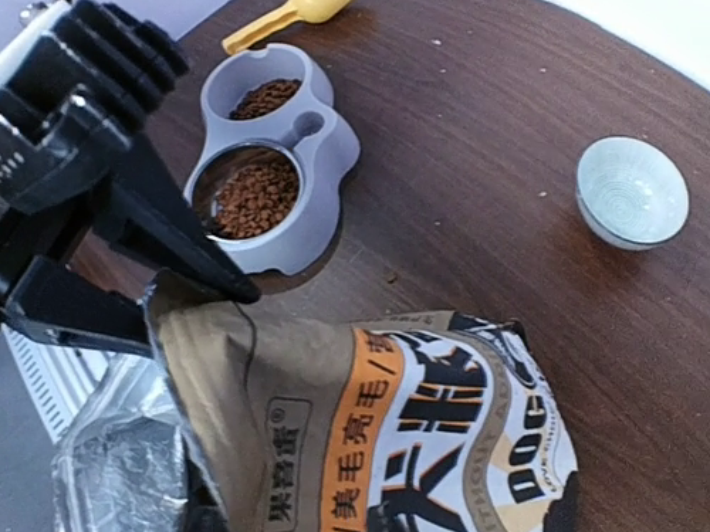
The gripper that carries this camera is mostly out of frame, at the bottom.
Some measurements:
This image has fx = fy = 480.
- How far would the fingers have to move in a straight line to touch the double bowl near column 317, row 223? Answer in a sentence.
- The straight-line distance between the gripper tips and the double bowl is 0.374 meters.
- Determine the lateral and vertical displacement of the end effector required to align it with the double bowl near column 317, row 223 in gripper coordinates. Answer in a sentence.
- To line the gripper up with the double bowl near column 317, row 223 in its own frame, it should move 0.024 meters right and 0.055 meters down.
